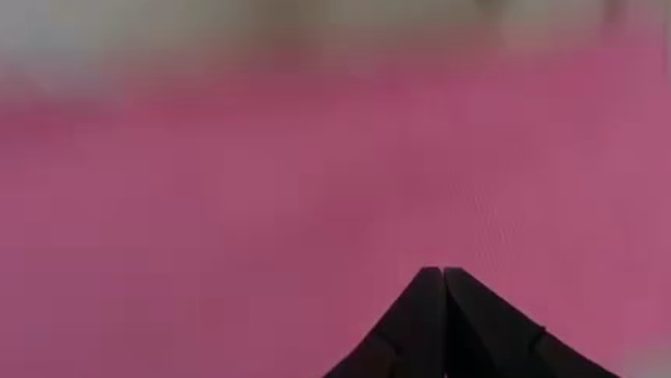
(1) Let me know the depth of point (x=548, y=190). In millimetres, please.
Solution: The distance between the lens and point (x=548, y=190) is 200 millimetres.
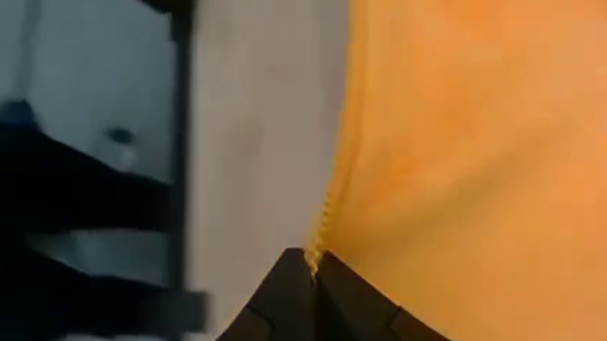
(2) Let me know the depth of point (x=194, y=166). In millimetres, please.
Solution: The distance between the lens and point (x=194, y=166) is 315 millimetres.
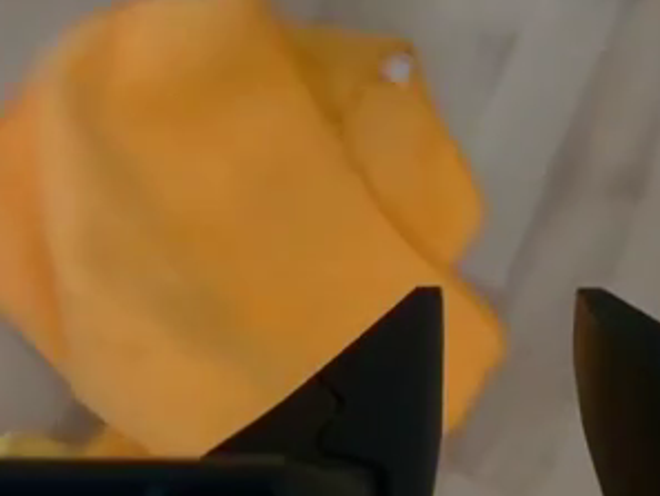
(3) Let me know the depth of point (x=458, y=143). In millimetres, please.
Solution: The distance between the lens and point (x=458, y=143) is 336 millimetres.
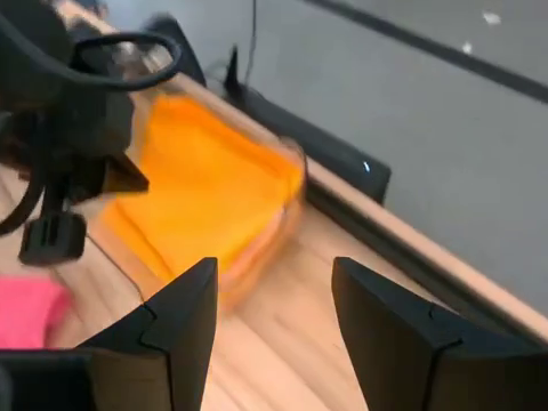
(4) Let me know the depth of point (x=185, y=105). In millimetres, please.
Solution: The distance between the lens and point (x=185, y=105) is 423 millimetres.
